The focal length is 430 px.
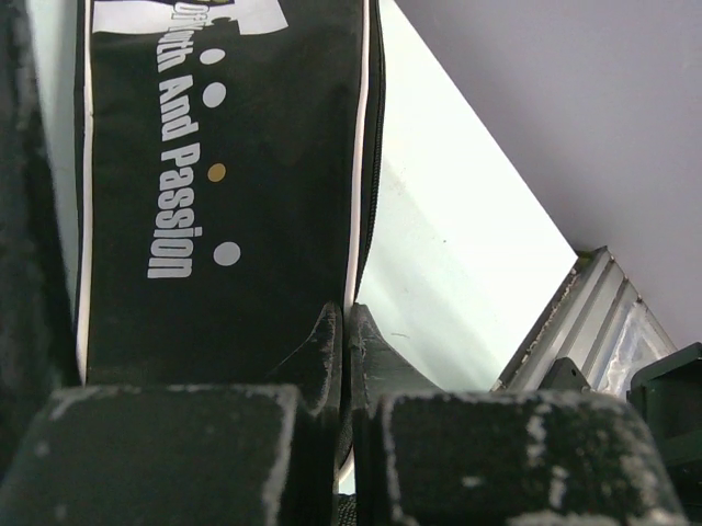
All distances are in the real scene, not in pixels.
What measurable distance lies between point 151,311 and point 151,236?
36 millimetres

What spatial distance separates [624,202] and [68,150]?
53.3 centimetres

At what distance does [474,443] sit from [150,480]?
2.3cm

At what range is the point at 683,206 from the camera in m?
0.455

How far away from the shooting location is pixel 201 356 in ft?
0.546

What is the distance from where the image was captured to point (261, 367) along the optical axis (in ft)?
0.522

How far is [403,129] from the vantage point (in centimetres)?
38.1

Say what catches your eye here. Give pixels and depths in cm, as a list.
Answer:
- black cover (221, 274): 17.6 cm

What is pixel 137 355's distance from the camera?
0.171 metres

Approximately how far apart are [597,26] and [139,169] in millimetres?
459

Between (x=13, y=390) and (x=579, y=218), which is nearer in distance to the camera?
(x=13, y=390)

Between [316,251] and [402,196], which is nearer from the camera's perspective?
[316,251]

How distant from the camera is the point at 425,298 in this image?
0.311m

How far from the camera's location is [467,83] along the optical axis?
0.524 m

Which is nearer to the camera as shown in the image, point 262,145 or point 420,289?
point 262,145

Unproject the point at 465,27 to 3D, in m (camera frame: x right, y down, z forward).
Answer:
(0.129, -0.277, 0.500)

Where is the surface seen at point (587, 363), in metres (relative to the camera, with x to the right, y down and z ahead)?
(0.218, 0.096, 0.397)

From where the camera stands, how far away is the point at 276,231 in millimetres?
175
